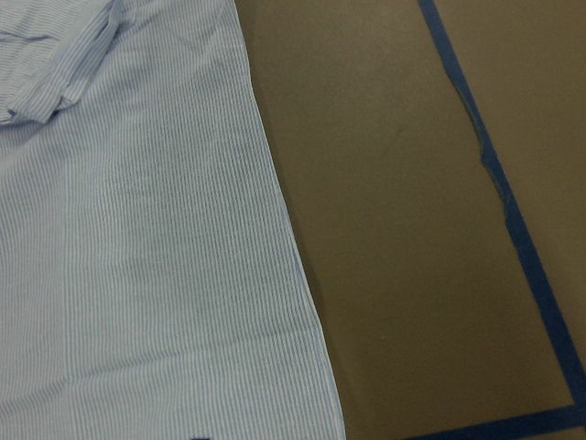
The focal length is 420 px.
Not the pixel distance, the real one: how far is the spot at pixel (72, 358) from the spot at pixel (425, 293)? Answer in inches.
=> ~8.6 in.
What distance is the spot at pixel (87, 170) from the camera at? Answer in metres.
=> ~0.305 m.
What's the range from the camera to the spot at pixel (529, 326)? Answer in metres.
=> ~0.220 m.
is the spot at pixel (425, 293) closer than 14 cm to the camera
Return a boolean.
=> False
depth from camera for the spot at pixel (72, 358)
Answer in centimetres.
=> ~26.3 cm.
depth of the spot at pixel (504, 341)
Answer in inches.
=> ~8.7 in.
